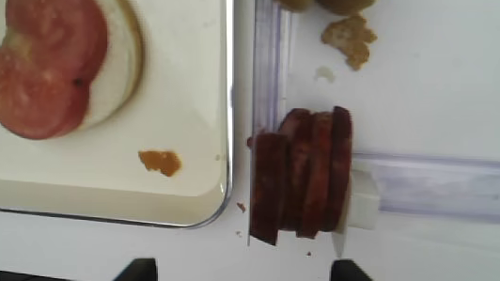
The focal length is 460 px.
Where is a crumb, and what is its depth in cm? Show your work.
Location: (348, 35)
Edges: (335, 22), (369, 53)
Apparent size = √((369 - 335)² + (53 - 22)²) = 46 px
True size ≈ 2.3 cm
Distance = focal length × true size / apparent size = 460 × 2.3 / 46 = 23.0 cm
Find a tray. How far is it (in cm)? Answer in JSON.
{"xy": [85, 174], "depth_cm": 28.2}
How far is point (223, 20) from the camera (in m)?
0.241
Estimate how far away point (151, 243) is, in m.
0.293
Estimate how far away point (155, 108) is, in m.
0.261
